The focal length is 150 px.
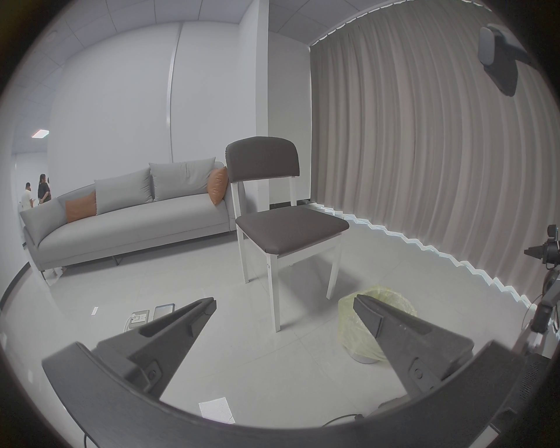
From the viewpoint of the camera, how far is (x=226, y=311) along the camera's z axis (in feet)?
2.232

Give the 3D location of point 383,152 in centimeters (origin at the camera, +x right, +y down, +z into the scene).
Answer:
(111.3, -79.1, 134.9)

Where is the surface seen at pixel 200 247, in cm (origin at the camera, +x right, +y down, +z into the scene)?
(-73.3, 20.0, 128.3)

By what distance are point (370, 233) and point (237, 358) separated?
5.339ft

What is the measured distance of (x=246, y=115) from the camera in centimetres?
121.6

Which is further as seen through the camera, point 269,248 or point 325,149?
point 325,149

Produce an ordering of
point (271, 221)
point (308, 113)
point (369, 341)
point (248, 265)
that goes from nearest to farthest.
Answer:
point (369, 341) < point (271, 221) < point (248, 265) < point (308, 113)

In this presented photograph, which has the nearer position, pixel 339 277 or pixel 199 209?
pixel 339 277

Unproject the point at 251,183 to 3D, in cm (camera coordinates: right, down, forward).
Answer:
(-28.5, -40.9, 143.8)

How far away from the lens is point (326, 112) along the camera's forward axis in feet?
6.129

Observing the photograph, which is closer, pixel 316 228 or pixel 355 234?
pixel 316 228

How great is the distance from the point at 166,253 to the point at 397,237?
2326 mm

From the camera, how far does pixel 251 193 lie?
4.898 ft

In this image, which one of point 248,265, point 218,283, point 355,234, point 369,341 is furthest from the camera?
point 355,234

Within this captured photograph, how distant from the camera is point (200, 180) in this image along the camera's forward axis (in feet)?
4.699

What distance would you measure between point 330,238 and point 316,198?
6.683 ft

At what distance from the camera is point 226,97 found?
4.645 ft

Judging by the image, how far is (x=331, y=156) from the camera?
2.007 meters

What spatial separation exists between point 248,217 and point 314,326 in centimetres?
58.5

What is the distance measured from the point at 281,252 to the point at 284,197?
2005 mm

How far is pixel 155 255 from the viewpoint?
1111 millimetres

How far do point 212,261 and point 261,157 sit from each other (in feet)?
2.770

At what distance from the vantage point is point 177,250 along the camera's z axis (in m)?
1.203
